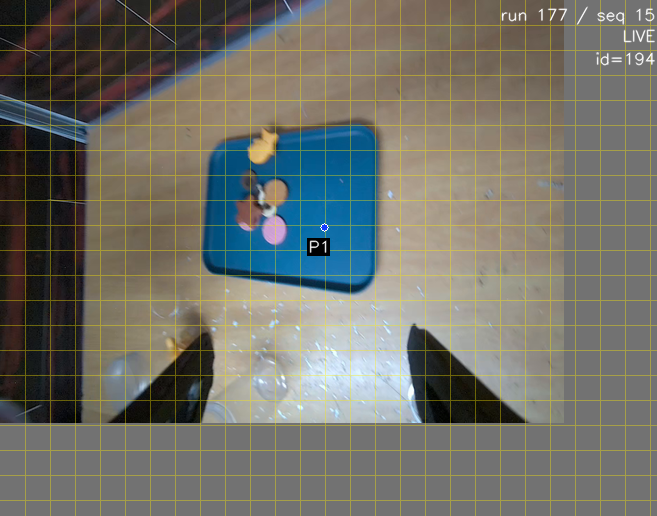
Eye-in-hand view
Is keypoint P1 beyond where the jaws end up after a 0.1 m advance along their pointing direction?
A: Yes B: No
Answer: A
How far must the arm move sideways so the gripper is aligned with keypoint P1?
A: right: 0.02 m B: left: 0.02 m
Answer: A
